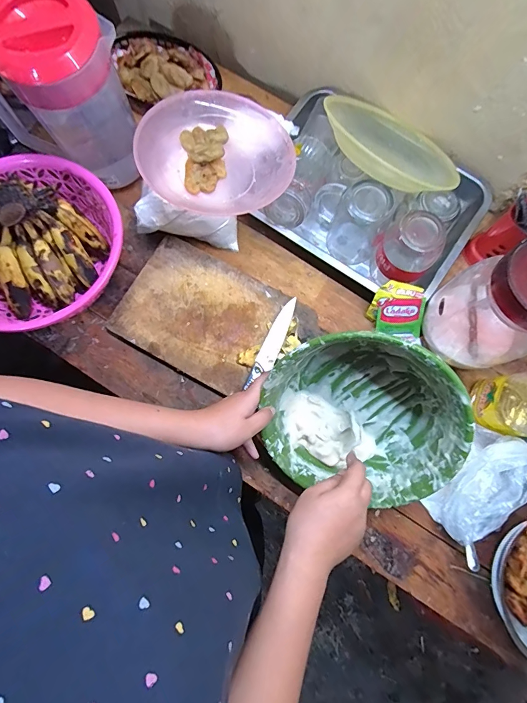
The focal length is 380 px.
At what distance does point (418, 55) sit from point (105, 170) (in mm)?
491

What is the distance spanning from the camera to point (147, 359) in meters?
0.567

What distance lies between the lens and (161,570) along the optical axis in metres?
0.256

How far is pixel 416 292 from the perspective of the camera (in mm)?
536

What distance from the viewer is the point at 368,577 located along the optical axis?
1200 mm

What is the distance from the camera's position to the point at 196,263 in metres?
0.588

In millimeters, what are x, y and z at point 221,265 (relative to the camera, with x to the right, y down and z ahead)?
(-66, -136, 592)

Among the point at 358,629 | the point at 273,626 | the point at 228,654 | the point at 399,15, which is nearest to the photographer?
the point at 228,654

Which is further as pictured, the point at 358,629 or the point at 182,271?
the point at 358,629

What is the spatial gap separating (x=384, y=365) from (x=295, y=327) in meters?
0.145

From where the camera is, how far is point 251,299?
0.579 m

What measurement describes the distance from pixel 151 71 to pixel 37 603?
728mm

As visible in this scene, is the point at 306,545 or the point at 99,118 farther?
the point at 99,118

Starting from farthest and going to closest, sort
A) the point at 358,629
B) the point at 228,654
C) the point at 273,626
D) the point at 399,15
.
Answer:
the point at 358,629, the point at 399,15, the point at 273,626, the point at 228,654

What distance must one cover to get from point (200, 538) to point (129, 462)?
0.327 feet

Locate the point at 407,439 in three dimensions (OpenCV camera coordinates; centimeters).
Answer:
(19.7, 12.0, 51.4)

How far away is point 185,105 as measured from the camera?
538mm

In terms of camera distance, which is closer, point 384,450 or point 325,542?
point 325,542

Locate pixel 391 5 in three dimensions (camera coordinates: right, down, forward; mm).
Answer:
(165, -444, 483)

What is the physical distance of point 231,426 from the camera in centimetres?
42.7

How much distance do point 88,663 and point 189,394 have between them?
15.32 inches

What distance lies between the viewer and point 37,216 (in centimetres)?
50.8

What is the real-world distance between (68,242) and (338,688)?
1.410 meters
